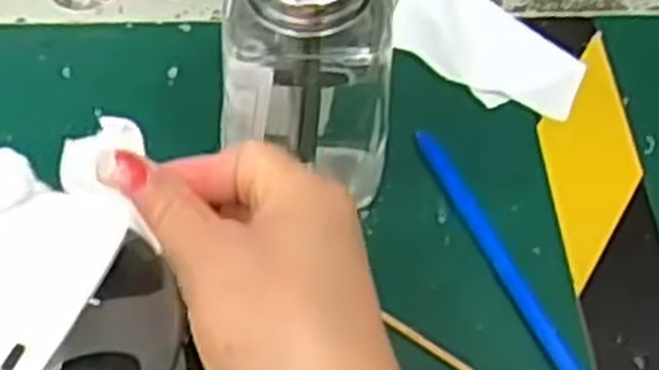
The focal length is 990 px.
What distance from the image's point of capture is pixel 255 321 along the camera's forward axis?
9.96 inches

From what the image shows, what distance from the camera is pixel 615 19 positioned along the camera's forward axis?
1.471 ft

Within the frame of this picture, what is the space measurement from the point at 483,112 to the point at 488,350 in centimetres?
11.0

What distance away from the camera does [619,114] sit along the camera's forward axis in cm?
40.9

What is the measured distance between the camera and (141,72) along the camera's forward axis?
0.417 meters

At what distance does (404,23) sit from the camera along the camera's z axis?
1.416ft

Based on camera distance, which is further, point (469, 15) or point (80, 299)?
point (469, 15)

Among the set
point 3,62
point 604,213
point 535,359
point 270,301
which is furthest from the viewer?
point 3,62

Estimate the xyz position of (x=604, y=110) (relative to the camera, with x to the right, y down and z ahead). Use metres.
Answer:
(0.116, -0.031, 0.410)

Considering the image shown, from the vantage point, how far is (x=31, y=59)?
16.52 inches

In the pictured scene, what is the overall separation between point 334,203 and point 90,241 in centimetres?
6.9

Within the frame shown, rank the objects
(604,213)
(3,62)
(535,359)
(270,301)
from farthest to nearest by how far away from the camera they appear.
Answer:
(3,62), (604,213), (535,359), (270,301)

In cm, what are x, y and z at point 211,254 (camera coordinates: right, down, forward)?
(-3.2, 1.9, 27.2)

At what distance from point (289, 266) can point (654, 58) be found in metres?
0.242

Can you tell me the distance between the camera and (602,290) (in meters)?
0.359

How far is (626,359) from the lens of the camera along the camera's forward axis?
1.122ft

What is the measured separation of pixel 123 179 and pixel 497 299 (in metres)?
0.143

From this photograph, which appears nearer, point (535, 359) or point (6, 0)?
point (535, 359)

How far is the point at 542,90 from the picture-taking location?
414 millimetres

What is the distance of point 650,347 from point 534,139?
3.90 inches

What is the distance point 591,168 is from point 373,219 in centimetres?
9.1

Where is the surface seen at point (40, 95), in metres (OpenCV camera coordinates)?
(-0.117, -0.036, 0.409)

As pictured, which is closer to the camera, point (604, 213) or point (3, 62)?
point (604, 213)
